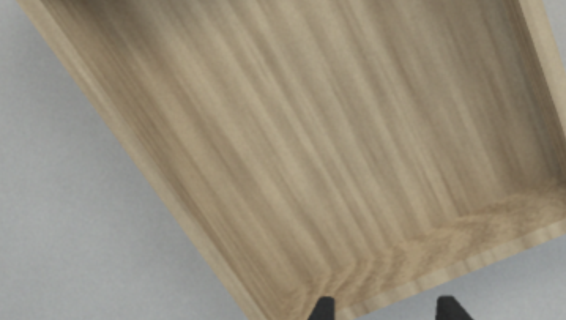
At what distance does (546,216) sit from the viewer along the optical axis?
0.798 ft

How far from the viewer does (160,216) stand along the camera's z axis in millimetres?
290

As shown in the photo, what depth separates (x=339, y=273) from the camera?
0.941 ft

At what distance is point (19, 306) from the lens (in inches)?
12.48

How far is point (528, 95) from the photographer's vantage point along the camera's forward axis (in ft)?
0.823

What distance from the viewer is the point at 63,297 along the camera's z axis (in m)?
0.313
